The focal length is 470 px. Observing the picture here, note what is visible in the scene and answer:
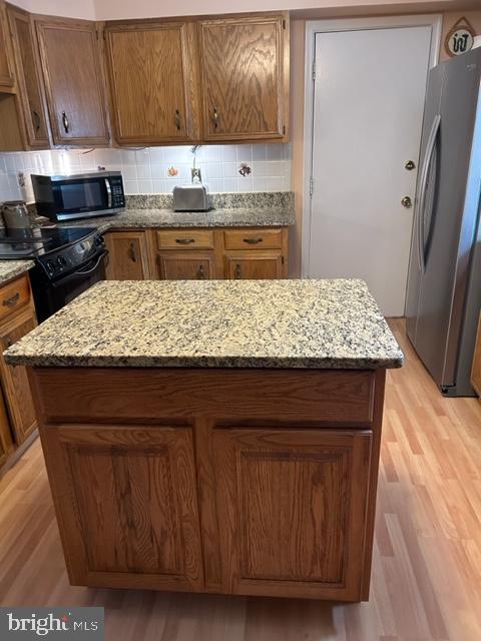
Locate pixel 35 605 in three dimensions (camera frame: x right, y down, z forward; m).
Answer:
(-0.66, 0.91, 1.51)

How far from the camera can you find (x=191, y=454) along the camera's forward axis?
4.09 ft

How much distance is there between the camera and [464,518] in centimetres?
181

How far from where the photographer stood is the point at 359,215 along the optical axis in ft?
11.8

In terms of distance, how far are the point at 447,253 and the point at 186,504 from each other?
1.95m

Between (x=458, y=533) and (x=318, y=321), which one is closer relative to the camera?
(x=318, y=321)

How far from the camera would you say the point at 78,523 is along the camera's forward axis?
4.43 feet

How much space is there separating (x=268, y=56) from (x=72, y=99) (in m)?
1.30

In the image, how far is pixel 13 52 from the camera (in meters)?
2.69

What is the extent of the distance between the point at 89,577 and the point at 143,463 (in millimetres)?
454

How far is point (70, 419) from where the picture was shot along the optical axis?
1247 mm

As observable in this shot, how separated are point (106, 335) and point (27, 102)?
2.28m

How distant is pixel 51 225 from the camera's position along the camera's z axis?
10.3ft

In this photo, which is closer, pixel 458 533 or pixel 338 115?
pixel 458 533

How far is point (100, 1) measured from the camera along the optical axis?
3039mm

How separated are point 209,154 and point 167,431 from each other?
2806 millimetres

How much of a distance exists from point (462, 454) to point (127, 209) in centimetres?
292

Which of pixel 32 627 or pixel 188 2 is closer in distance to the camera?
pixel 32 627

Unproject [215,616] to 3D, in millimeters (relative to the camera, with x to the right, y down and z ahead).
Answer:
(-76, 922, 1469)

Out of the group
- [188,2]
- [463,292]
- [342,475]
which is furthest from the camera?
[188,2]

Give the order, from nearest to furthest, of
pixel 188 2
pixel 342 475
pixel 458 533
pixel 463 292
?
pixel 342 475, pixel 458 533, pixel 463 292, pixel 188 2

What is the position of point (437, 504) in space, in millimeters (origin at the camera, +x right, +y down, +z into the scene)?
(785, 733, 1881)

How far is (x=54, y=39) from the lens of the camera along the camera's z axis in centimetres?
294
